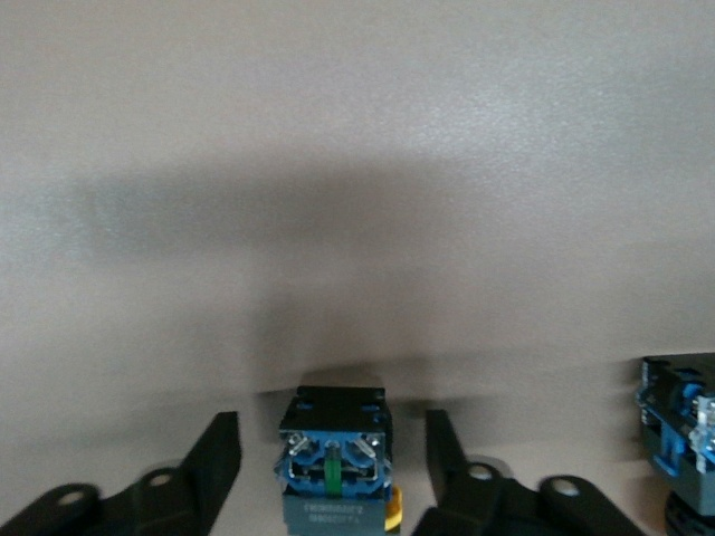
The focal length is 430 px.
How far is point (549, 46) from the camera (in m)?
0.125
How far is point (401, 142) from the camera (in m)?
0.134
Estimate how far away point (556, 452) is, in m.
0.154
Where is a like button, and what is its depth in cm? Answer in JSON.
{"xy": [334, 465], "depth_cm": 12.7}
